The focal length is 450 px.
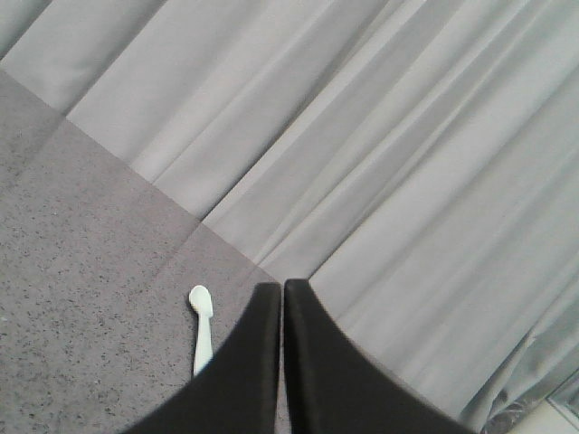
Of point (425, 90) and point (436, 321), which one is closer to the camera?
point (425, 90)

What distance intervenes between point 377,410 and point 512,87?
86.4 cm

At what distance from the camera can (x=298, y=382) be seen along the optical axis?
3.24 inches

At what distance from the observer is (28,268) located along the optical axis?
331mm

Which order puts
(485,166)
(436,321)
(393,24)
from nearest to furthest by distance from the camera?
(393,24) < (485,166) < (436,321)

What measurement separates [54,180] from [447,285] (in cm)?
73.4

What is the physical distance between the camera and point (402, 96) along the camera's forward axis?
785mm

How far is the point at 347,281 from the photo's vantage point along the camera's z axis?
84.0cm

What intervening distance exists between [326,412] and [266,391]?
0.035ft

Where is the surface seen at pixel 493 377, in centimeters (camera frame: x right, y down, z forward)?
(46.3, 38.7, 97.0)

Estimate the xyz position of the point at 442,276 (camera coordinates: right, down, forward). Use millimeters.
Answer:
(326, 155, 891)

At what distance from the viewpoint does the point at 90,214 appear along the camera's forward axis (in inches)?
18.72

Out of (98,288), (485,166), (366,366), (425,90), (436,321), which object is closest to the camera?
(366,366)

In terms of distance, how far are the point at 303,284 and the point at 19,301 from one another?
0.261 meters

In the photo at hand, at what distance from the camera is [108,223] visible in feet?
1.611

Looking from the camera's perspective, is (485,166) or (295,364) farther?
(485,166)

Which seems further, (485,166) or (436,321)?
(436,321)

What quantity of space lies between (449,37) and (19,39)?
0.673m

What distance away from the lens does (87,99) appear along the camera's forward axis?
697mm

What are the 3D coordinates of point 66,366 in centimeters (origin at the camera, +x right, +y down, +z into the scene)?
(-13.2, 10.4, 27.8)

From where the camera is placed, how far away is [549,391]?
97.3 centimetres

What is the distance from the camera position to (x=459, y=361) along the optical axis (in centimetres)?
94.8

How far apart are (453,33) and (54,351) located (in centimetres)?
73.9
